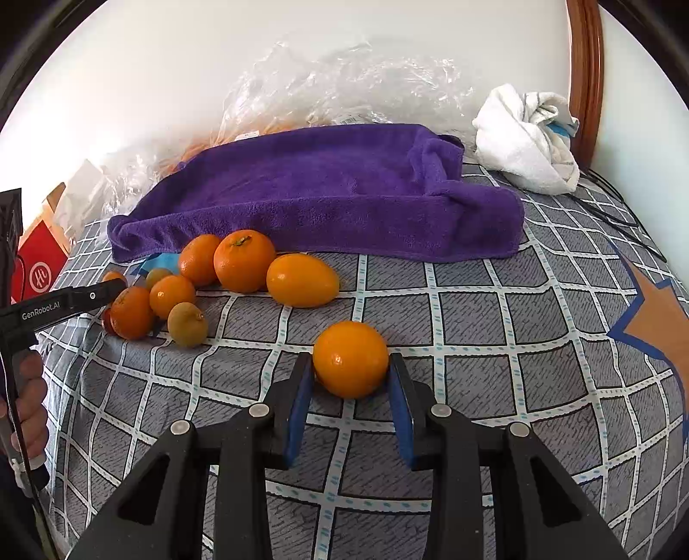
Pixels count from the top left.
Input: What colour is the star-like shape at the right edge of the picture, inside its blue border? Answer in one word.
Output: Orange
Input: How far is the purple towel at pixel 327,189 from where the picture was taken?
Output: Approx. 0.235 m
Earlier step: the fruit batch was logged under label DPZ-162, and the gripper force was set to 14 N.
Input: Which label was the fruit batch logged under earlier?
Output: The fruit batch was logged under label DPZ-162.
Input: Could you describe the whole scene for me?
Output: A black two-fingered gripper reaches over a surface covered with a grey checked cloth, with a round orange fruit between its fingers. More fruit is gathered to the left, in front of a bunched purple towel with clear plastic behind it. At the left edge, a hand is near another black device.
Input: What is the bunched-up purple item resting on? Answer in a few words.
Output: A grey checked cloth
